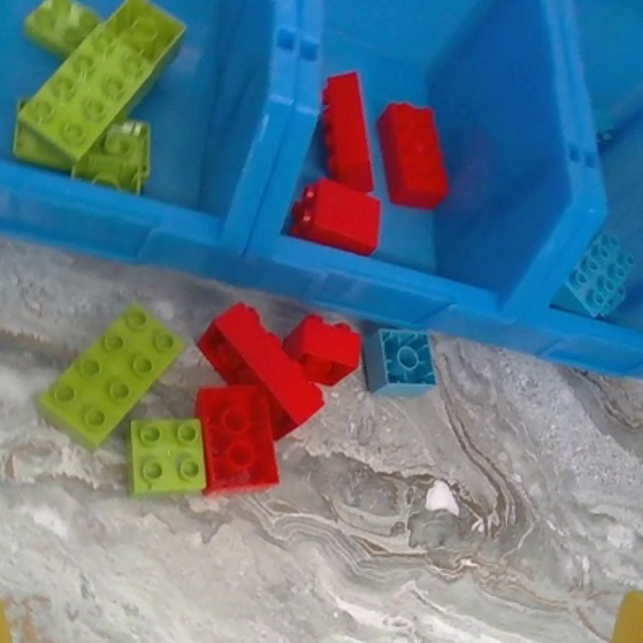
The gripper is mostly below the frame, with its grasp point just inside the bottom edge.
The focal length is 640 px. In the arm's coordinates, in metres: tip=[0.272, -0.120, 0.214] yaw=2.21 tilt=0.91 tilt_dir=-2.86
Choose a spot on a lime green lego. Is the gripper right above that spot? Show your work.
Lime green lego: at (107, 380)
Going straight down, the gripper lands at: (112, 636)
Gap right in the picture ≈ -0.017 m
Gap up in the picture ≈ 0.105 m
Picture right, in the arm's axes = (cos(yaw), sin(yaw)) = (cos(2.21), sin(2.21)) = (-0.597, 0.803)
Picture up, in the arm's axes = (-sin(yaw), cos(yaw)) = (-0.803, -0.597)
Move = gap right × picture right + gap up × picture up = -0.017 × (-0.597, 0.803) + 0.105 × (-0.803, -0.597) = (-0.074, -0.076) m
New position = tip + move = (0.272, -0.120) + (-0.074, -0.076) = (0.198, -0.196) m
Distance to move = √((-0.074)² + (-0.076)²) = 0.106 m
Lined up (within 0.02 m)? 0.106 ≥ 0.02, so no
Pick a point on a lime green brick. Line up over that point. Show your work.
Lime green brick: at (57, 25)
Going straight down, the gripper lands at: (112, 636)
Gap right in the picture ≈ -0.065 m
Gap up in the picture ≈ 0.299 m
Picture right, in the arm's axes = (cos(yaw), sin(yaw)) = (cos(2.21), sin(2.21)) = (-0.597, 0.803)
Picture up, in the arm's axes = (-sin(yaw), cos(yaw)) = (-0.803, -0.597)
Move = gap right × picture right + gap up × picture up = -0.065 × (-0.597, 0.803) + 0.299 × (-0.803, -0.597) = (-0.201, -0.231) m
New position = tip + move = (0.272, -0.120) + (-0.201, -0.231) = (0.071, -0.351) m
Distance to move = √((-0.201)² + (-0.231)²) = 0.306 m
Lined up to begin with (within 0.02 m)? 0.306 ≥ 0.02, so no
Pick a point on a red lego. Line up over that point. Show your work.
Red lego: at (412, 154)
Going straight down, the gripper lands at: (112, 636)
Gap right in the picture ≈ 0.147 m
Gap up in the picture ≈ 0.281 m
Picture right, in the arm's axes = (cos(yaw), sin(yaw)) = (cos(2.21), sin(2.21)) = (-0.597, 0.803)
Picture up, in the arm's axes = (-sin(yaw), cos(yaw)) = (-0.803, -0.597)
Move = gap right × picture right + gap up × picture up = 0.147 × (-0.597, 0.803) + 0.281 × (-0.803, -0.597) = (-0.313, -0.050) m
New position = tip + move = (0.272, -0.120) + (-0.313, -0.050) = (-0.041, -0.170) m
Distance to move = √((-0.313)² + (-0.050)²) = 0.317 m
Lined up to begin with (within 0.02 m)? 0.317 ≥ 0.02, so no
